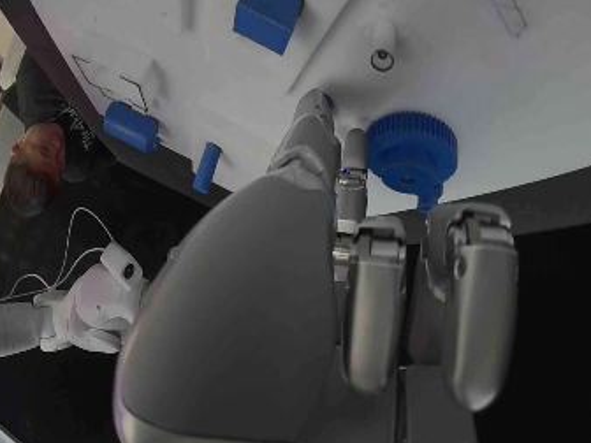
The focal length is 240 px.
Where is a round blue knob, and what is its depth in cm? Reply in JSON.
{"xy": [412, 150], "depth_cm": 11.5}
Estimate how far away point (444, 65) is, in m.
0.081
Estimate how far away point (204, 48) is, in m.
0.129
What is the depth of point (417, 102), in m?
0.105
